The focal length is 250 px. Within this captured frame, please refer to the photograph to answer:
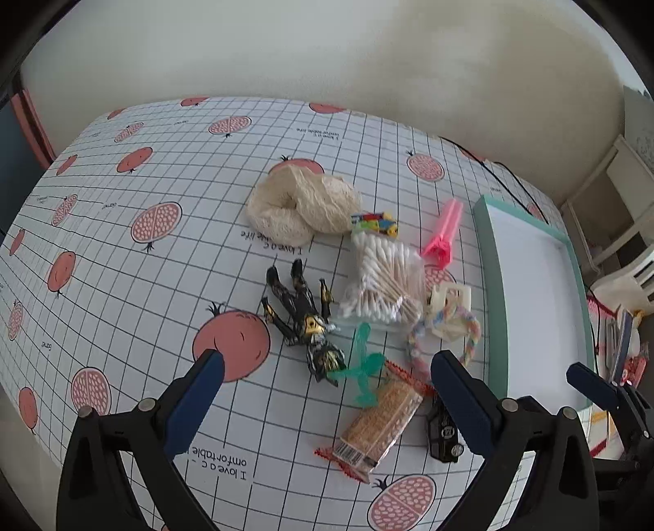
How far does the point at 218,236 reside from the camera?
0.24 m

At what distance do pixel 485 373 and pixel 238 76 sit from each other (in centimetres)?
68.8

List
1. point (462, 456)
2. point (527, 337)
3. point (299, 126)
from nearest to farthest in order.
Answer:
point (462, 456) < point (527, 337) < point (299, 126)

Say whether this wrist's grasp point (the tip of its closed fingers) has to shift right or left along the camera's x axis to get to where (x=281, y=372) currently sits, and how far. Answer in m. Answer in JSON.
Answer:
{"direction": "left", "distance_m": 0.037}

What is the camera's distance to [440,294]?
21.7 centimetres

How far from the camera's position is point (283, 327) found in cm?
19.3

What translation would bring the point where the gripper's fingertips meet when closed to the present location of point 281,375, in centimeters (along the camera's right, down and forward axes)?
(-3.7, 4.3, 6.5)

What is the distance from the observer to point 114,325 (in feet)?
0.62

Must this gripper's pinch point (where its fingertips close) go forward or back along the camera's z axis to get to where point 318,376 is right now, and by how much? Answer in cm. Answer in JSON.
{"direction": "forward", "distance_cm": 4.2}

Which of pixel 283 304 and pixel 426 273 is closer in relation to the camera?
pixel 283 304

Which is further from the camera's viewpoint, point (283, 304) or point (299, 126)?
point (299, 126)

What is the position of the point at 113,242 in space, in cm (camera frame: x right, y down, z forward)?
(-26.5, -4.8, 22.6)

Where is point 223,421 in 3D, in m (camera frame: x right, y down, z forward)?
(-0.084, 0.116, 0.172)

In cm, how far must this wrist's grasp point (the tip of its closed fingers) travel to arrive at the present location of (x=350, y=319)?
7.4

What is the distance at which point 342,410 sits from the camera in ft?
0.62

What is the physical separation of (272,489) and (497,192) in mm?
513

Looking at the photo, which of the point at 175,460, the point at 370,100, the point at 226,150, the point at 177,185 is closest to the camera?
the point at 175,460

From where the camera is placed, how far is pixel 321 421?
18.2cm

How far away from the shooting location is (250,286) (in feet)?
0.74

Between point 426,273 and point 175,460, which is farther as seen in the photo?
point 426,273

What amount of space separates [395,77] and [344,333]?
0.48 meters

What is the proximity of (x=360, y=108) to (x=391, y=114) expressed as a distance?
0.07 meters

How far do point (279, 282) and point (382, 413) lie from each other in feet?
0.45

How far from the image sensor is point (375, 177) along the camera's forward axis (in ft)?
1.01

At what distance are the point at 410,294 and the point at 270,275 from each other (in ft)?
0.40

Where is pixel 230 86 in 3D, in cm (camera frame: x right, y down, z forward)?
(-22.0, -44.8, 41.9)

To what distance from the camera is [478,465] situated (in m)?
0.17
